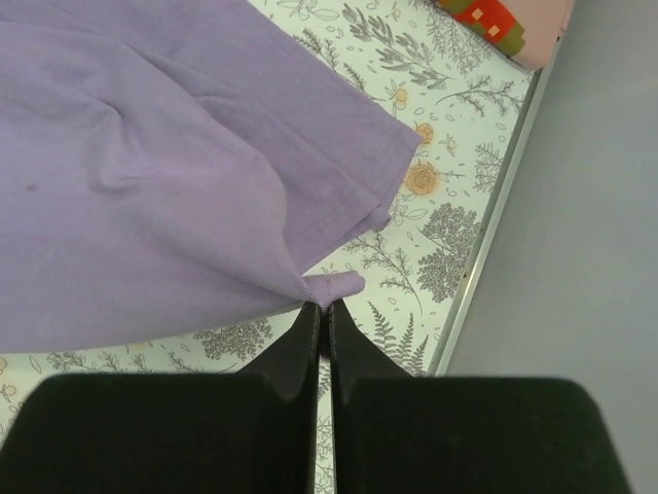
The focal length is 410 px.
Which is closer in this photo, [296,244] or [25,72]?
[25,72]

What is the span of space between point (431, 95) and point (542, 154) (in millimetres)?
134

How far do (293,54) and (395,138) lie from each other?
0.107 meters

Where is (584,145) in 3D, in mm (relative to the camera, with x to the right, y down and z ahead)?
(226, -94, 355)

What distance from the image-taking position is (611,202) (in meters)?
0.314

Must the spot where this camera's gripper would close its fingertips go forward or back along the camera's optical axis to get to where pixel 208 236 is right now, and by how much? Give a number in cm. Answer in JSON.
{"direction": "forward", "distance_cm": 9.2}

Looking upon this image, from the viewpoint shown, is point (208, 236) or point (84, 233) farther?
point (84, 233)

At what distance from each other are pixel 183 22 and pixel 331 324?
279mm

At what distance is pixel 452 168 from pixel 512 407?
1.172ft

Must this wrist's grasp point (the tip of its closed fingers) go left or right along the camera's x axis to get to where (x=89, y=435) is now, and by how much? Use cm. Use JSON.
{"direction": "left", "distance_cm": 1.7}

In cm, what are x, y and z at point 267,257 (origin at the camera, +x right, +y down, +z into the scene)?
(-3.6, 0.4, 23.5)

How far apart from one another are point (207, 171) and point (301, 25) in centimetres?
15.5

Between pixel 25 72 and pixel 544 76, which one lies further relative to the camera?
pixel 544 76

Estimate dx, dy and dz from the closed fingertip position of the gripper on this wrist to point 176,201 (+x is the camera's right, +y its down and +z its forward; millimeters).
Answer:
(-92, -50, 96)

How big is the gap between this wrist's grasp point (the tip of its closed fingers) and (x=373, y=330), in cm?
21.5

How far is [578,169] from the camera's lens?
1.155 feet

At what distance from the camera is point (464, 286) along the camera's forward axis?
38.1cm

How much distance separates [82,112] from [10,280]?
0.396 feet

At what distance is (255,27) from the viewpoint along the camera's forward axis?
30.5cm

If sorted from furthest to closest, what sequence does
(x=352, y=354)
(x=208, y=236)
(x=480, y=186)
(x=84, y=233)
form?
(x=480, y=186)
(x=84, y=233)
(x=208, y=236)
(x=352, y=354)

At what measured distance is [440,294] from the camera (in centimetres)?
37.1

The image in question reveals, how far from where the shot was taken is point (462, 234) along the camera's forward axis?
1.223 feet

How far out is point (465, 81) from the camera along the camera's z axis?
1.186 feet

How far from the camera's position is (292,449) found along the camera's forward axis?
0.176 feet

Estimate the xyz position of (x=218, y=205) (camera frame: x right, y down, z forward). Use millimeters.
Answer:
(-67, -28, 243)

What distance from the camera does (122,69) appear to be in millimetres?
258

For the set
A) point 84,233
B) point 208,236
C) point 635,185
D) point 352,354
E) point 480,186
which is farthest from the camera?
point 480,186
